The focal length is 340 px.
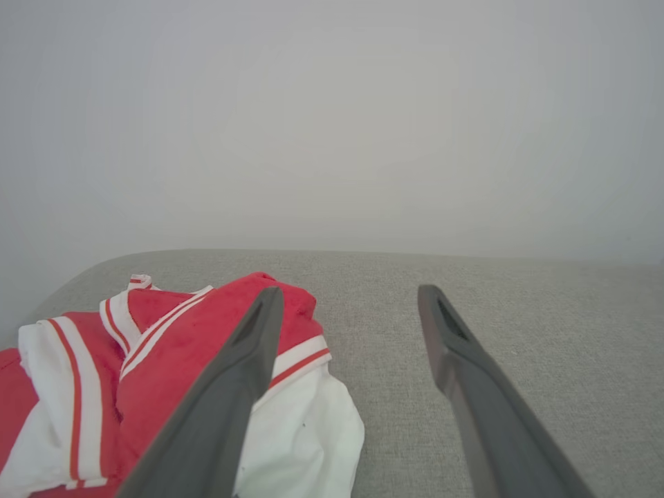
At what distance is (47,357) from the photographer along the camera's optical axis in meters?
0.242

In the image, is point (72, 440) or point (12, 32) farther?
point (12, 32)

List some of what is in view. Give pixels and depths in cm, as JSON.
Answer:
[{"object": "garment", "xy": [163, 359], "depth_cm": 21.4}]

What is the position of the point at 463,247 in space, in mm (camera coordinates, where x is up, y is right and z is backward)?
(2, 246, -624)

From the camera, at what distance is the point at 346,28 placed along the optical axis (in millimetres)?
451

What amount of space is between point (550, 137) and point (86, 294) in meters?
0.670

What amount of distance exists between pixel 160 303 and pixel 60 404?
0.082m

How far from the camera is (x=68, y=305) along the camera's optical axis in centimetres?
35.6

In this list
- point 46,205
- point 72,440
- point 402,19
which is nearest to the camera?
point 72,440

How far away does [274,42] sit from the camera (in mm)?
462

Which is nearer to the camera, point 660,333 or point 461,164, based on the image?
point 660,333

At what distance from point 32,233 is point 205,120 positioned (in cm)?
41.7

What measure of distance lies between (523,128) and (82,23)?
656 mm

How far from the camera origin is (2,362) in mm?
267

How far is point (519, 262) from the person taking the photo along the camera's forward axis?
1.320 feet

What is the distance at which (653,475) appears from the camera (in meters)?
0.187

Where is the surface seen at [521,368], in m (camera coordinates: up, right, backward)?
(-0.093, 0.147, -0.255)

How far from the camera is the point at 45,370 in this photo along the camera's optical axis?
23.3 centimetres
